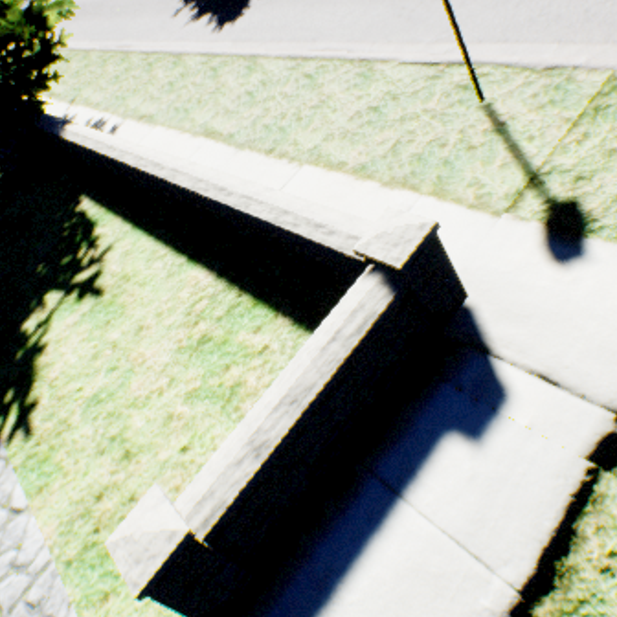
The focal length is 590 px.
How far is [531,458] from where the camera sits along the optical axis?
390cm

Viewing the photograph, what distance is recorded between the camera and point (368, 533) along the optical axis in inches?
161

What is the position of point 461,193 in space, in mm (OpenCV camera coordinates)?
(1385, -1085, 5406)

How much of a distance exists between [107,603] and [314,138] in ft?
16.8

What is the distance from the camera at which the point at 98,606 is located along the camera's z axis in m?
4.78

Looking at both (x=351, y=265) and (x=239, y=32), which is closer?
(x=351, y=265)

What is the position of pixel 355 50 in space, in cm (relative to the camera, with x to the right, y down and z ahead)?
(69, -380, 818)

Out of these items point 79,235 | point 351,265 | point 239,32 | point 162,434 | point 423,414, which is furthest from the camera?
point 239,32

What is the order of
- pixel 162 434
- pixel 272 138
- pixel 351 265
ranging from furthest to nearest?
1. pixel 272 138
2. pixel 162 434
3. pixel 351 265

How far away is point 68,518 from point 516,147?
5.24 m

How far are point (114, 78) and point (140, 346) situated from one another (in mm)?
8559

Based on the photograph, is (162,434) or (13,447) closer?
(162,434)

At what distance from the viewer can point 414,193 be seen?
5699mm

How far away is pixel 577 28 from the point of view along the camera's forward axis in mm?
6209

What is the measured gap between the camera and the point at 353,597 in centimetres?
391

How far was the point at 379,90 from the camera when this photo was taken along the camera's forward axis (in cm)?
704

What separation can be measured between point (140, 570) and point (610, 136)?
188 inches

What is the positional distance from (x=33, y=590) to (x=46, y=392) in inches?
84.9

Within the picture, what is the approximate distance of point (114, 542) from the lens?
3761 millimetres

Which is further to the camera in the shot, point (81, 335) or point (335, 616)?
point (81, 335)

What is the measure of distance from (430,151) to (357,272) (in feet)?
6.11

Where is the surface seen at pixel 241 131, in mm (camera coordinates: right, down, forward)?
(-966, -2559, 8043)

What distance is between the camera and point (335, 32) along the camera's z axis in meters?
8.85
